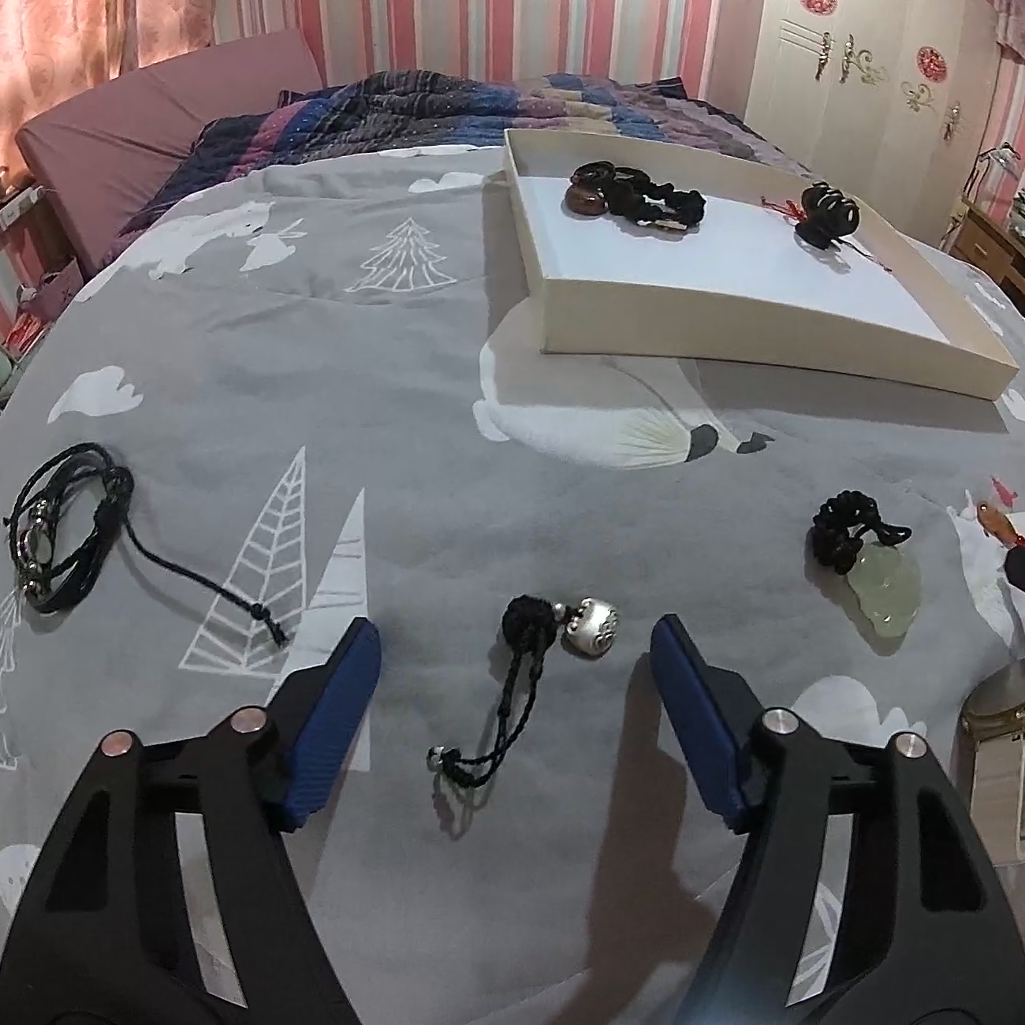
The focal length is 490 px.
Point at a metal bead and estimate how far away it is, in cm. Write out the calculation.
Pixel: (593, 624)
Endpoints: (580, 652), (605, 601)
Apparent span = √((605 - 580)² + (652 - 601)²) = 57 px
Real span ≈ 1.5 cm
Distance from the camera = focal length · real span / apparent span = 490 · 1.5 / 57 = 12.9 cm
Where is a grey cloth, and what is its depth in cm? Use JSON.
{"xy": [348, 322], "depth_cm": 19.3}
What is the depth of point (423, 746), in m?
0.11
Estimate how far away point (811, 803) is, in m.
0.05
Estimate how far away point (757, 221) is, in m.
0.29
